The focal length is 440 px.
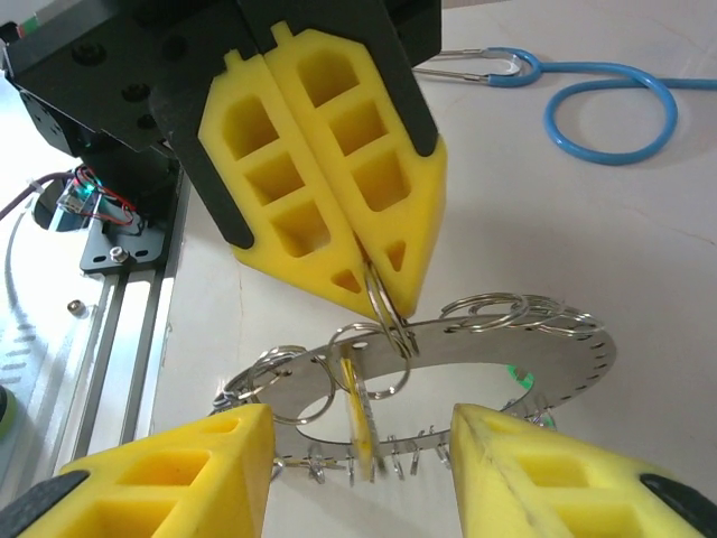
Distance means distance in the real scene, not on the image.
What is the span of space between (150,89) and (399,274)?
0.08 m

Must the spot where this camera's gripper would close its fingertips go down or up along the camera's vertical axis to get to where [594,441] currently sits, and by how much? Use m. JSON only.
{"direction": "down", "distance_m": 0.066}

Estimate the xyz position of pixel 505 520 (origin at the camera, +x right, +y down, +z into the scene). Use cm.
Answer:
(2.1, 3.5, 6.1)

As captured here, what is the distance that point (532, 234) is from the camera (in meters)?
0.34

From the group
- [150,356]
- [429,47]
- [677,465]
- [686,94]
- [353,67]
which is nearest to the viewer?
[353,67]

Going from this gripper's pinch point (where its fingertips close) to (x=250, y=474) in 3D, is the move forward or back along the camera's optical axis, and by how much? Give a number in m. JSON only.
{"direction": "back", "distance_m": 0.018}

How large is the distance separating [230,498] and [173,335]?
27.7 cm

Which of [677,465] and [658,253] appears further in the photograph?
[658,253]

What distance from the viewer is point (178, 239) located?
374 mm

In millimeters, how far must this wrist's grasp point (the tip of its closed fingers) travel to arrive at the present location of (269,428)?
20

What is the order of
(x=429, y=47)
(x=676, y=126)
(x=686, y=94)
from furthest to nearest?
1. (x=686, y=94)
2. (x=676, y=126)
3. (x=429, y=47)

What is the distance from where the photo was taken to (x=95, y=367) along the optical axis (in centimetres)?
31.0

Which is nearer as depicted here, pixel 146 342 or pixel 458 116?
pixel 146 342

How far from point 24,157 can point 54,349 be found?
257 mm

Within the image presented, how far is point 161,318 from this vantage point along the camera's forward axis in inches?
12.95

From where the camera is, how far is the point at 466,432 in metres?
0.08

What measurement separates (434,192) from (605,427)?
236 mm

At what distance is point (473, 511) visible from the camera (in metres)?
0.08

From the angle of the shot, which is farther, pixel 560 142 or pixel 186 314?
pixel 560 142

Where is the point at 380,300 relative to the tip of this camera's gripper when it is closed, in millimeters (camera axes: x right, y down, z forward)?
(4, -27, 2)

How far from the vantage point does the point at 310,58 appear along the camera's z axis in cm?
9.1

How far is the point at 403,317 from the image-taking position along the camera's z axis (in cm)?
9.9

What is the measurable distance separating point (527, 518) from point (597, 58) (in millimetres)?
540

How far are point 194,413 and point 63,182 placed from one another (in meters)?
0.29

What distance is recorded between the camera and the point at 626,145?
0.39 m

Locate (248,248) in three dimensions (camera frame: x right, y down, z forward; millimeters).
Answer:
(-23, -4, 96)

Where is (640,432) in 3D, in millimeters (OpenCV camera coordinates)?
(165, 95, 254)
